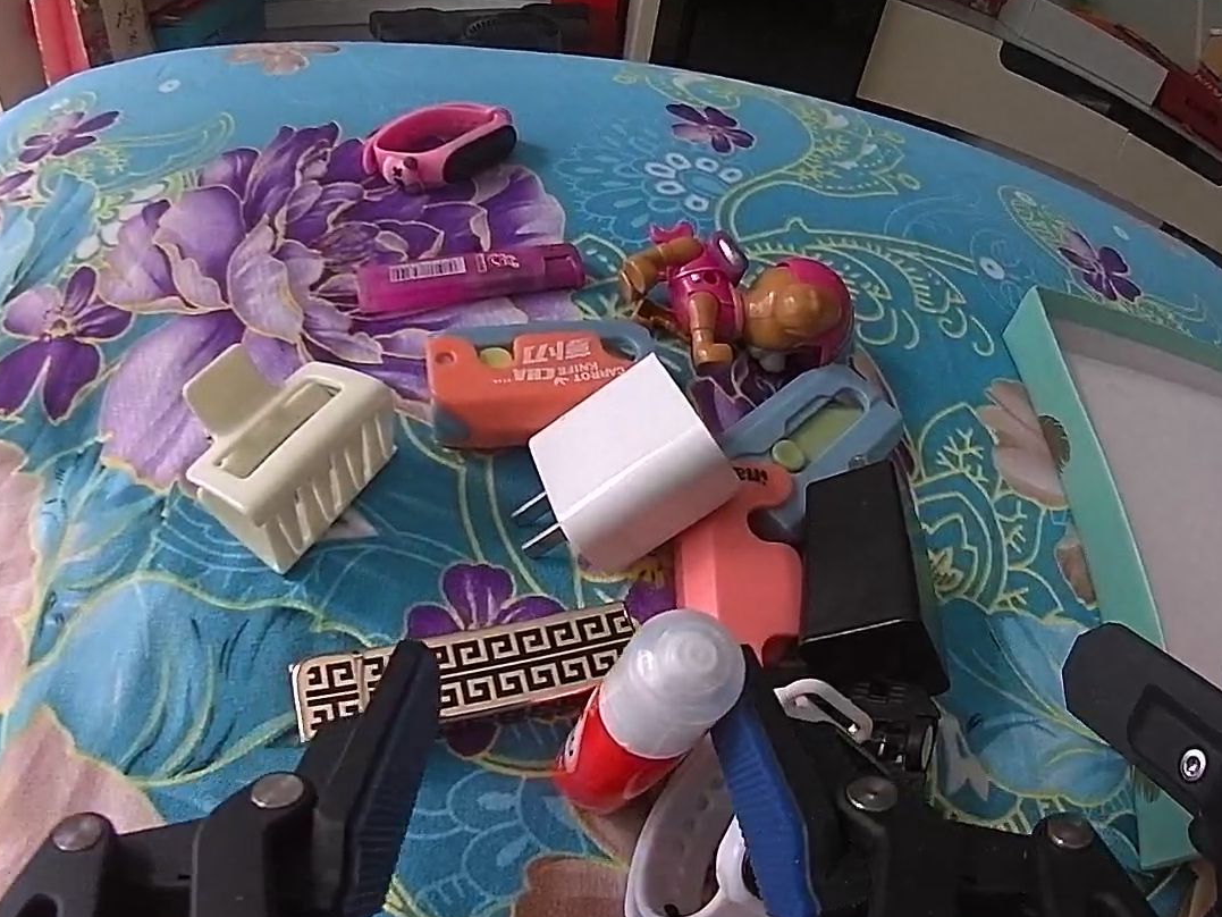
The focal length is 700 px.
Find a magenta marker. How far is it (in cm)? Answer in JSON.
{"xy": [471, 272], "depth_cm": 23.6}
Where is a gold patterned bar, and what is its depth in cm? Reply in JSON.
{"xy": [465, 675], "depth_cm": 15.0}
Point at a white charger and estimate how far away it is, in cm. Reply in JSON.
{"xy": [630, 465], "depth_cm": 16.5}
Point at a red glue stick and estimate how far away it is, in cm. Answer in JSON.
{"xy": [652, 715], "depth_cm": 10.2}
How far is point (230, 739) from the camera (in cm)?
14.6
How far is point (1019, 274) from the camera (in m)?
0.29
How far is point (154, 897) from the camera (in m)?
0.06
